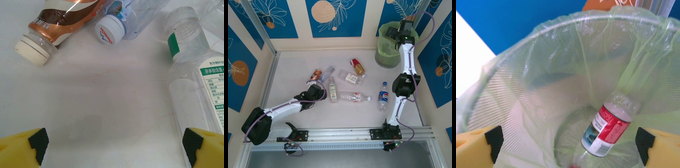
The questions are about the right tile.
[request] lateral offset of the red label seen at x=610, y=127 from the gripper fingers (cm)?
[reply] right by 7.3
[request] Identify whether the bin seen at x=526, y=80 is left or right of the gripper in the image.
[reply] left
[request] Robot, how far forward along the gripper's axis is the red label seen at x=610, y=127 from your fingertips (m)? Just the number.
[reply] 0.113
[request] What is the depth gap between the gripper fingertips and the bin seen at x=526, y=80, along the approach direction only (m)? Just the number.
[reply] 0.118
